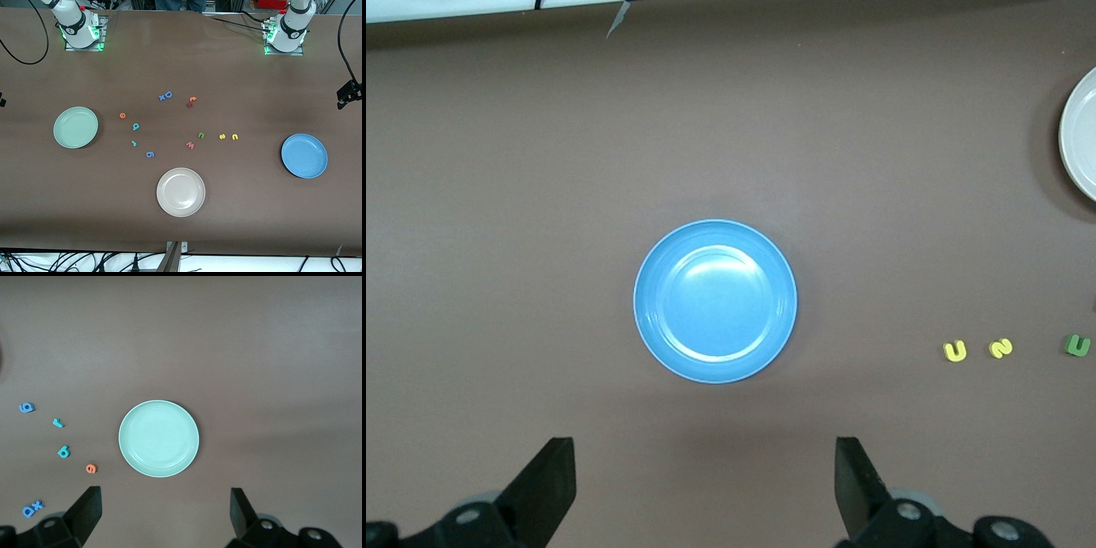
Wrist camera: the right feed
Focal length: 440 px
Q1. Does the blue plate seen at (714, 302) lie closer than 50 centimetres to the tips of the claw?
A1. yes

